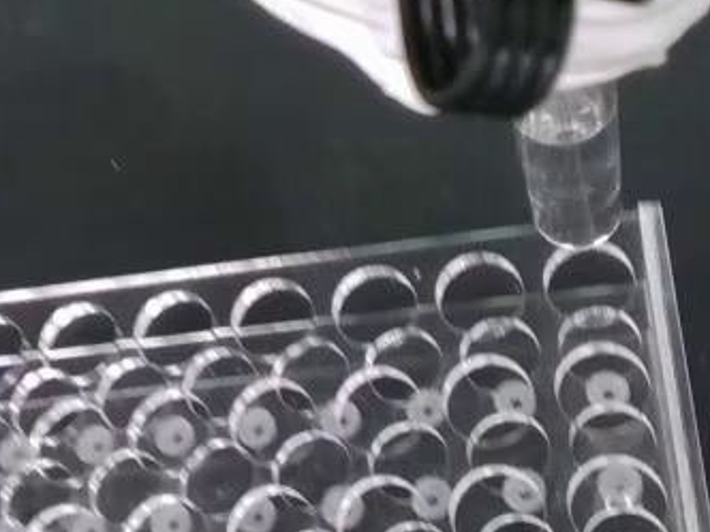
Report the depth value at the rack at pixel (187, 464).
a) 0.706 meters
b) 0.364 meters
b) 0.364 meters
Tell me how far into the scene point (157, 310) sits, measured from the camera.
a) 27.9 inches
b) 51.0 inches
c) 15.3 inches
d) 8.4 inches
c) 15.3 inches
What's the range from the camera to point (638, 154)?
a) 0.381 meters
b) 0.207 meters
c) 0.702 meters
a) 0.381 meters
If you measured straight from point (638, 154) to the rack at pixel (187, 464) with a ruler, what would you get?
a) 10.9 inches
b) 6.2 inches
b) 6.2 inches
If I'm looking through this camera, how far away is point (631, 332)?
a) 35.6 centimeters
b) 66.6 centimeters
a) 35.6 centimeters
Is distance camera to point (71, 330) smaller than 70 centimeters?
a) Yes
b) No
a) Yes
